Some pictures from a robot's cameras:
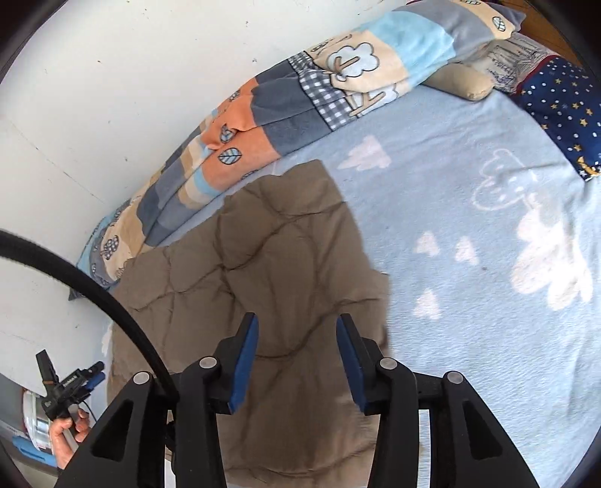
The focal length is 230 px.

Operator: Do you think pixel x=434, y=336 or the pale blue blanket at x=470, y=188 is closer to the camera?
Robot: Pixel x=434, y=336, it seems.
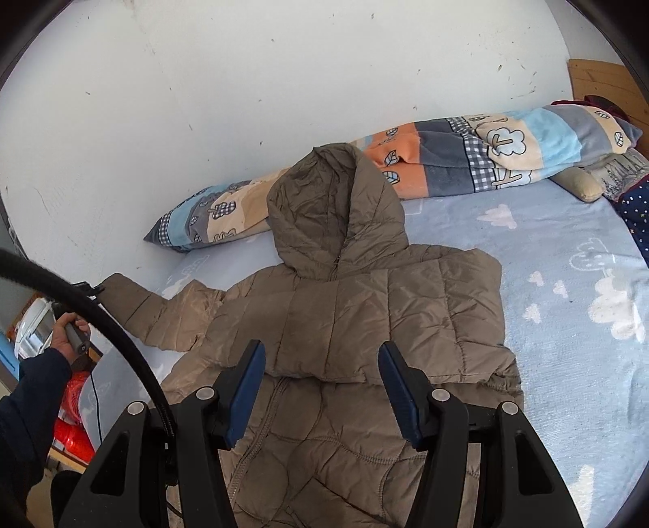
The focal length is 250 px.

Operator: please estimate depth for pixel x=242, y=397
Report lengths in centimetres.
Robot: It's about 8.1cm away.
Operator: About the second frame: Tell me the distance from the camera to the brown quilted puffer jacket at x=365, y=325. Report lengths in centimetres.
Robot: Close to 27.1cm.
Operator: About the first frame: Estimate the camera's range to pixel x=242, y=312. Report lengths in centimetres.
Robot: About 19.2cm from the camera.
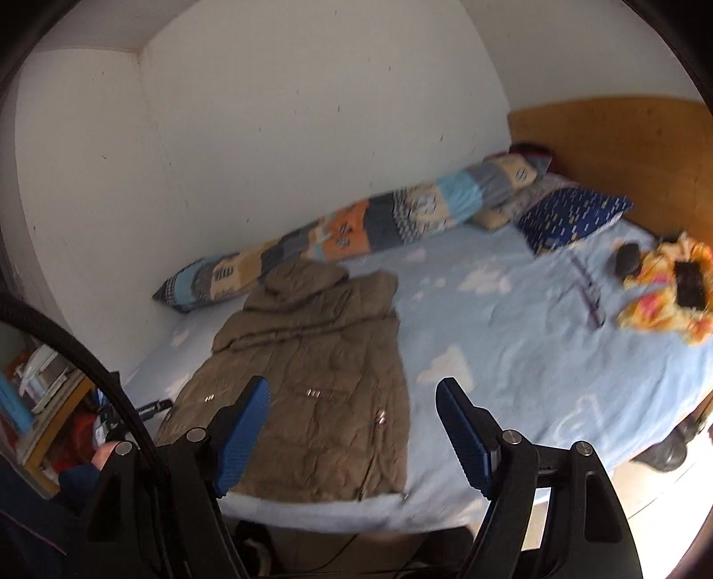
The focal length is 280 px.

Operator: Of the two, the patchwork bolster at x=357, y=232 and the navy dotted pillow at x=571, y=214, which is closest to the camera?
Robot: the navy dotted pillow
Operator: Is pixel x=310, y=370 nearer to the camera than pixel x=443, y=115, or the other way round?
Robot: That would be pixel x=310, y=370.
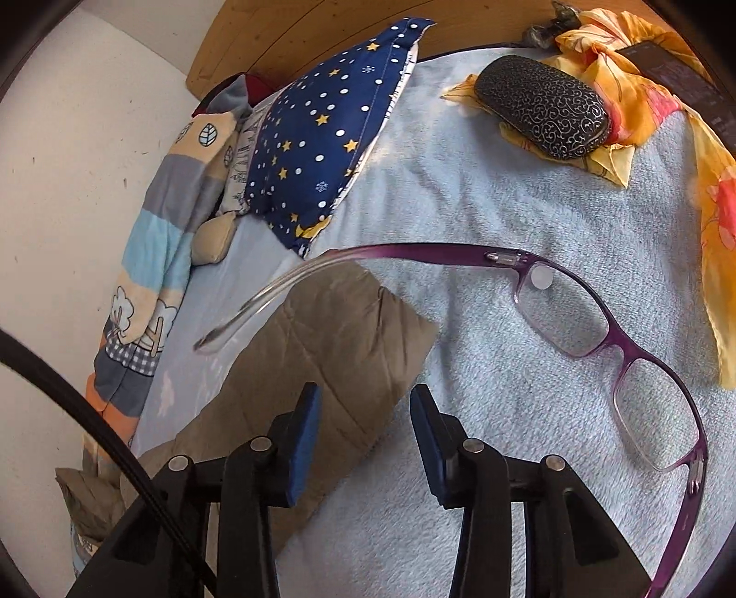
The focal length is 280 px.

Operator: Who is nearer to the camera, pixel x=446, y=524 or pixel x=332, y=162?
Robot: Pixel x=446, y=524 is nearer.
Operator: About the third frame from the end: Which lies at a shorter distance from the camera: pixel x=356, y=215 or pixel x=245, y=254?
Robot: Pixel x=356, y=215 is closest.
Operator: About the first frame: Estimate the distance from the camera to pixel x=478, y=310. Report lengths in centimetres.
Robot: Maybe 15.9cm.
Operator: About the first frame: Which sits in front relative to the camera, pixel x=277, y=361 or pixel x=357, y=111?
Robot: That would be pixel x=277, y=361.
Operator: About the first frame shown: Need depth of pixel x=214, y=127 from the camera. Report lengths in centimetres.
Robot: It's roughly 44.2cm from the lens.
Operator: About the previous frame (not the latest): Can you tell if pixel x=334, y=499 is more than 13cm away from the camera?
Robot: yes
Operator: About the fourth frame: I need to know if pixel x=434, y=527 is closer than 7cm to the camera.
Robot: no
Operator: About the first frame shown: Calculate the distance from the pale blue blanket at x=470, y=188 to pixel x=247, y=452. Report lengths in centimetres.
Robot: approx 35.1cm
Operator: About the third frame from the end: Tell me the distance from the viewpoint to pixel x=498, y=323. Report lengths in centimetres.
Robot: About 21.0cm.
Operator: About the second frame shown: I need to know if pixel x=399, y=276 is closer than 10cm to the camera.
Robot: no
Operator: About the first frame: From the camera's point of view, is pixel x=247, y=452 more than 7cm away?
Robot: yes
